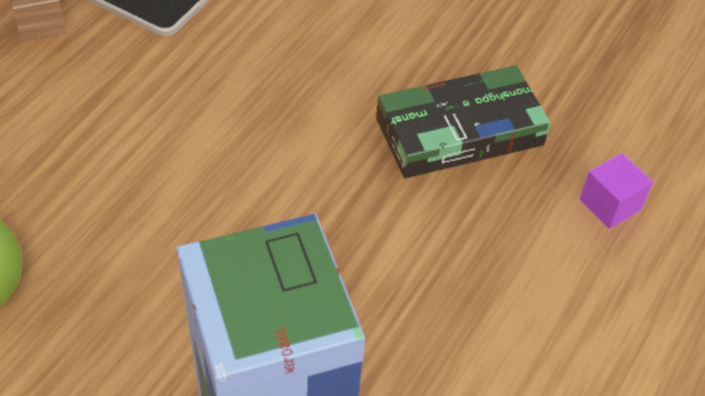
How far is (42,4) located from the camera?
828mm

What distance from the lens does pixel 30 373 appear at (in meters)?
0.671

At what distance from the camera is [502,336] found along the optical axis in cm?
70.3

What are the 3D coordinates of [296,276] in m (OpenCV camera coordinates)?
(-0.024, 0.034, 0.463)

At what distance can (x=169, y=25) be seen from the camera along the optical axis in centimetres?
85.8

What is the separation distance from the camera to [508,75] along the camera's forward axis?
814 millimetres

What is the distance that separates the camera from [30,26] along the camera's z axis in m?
0.841

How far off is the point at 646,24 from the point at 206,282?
56.6cm

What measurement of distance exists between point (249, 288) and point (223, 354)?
1.35 inches

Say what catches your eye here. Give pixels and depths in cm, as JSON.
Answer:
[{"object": "cube", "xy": [615, 190], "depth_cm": 74.3}, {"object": "block", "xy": [35, 5], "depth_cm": 82.7}, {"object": "box", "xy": [461, 120], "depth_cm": 78.3}]

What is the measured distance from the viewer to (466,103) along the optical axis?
0.794 m

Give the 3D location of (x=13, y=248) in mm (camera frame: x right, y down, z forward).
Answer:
(-215, 32, 674)

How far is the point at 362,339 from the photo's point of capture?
44.7cm
